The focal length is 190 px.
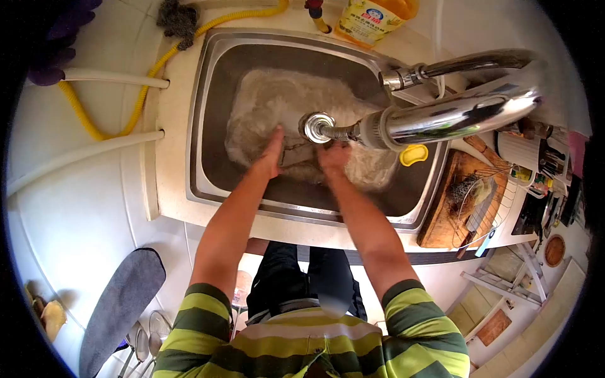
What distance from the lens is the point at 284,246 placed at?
2.288ft

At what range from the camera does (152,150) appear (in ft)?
1.260

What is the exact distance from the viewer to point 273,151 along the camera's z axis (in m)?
0.455

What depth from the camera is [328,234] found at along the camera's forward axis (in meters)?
0.494

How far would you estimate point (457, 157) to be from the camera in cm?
40.2

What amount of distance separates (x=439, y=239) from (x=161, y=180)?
2.750 feet

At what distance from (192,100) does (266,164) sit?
234 millimetres

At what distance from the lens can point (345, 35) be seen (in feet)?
1.049

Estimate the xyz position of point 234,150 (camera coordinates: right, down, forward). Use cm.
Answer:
(-22.1, -11.1, 58.5)

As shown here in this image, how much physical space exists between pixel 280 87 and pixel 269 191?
1.050 ft

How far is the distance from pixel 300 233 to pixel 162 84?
0.535 meters

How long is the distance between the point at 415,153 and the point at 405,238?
0.476 meters

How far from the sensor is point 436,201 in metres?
0.451

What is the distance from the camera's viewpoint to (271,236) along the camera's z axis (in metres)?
0.507

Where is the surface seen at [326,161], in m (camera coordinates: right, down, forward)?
(0.058, -0.062, 0.487)

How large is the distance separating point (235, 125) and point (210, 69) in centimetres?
22.6

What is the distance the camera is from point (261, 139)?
23.42 inches

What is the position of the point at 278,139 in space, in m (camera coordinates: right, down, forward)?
(-0.061, -0.112, 0.458)
